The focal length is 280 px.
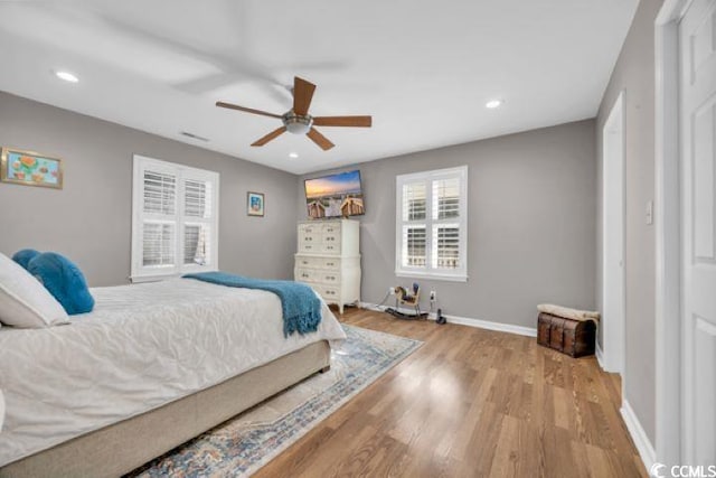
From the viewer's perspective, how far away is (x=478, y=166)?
3752 mm

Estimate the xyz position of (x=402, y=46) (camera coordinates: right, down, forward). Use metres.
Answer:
(0.31, -1.37, 1.99)

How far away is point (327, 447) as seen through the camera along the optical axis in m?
1.54

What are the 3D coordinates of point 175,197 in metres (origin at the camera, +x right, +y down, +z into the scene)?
(-2.50, -0.57, 3.83)

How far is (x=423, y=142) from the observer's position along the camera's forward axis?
153 inches

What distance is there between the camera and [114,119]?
3.18 meters

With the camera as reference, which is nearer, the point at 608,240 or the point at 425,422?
the point at 425,422

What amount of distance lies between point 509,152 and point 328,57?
8.47 ft

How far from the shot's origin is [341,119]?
91.6 inches

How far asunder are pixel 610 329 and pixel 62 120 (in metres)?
5.69

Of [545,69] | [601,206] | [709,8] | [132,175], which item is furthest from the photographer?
[132,175]

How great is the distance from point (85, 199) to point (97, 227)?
1.06ft

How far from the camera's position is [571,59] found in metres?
2.12

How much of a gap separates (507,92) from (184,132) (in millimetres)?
3719

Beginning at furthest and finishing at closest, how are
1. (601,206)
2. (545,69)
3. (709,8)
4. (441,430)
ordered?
(601,206)
(545,69)
(441,430)
(709,8)

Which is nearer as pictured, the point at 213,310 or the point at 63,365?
the point at 63,365

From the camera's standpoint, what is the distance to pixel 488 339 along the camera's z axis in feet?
10.6

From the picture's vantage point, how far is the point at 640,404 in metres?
1.56

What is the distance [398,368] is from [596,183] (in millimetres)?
2815

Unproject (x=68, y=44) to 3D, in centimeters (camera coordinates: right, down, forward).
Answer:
(-204, -137, 197)

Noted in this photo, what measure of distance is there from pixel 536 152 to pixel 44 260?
4.37 m

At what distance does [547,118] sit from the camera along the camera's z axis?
3076 millimetres

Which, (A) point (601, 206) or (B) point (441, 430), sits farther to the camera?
(A) point (601, 206)
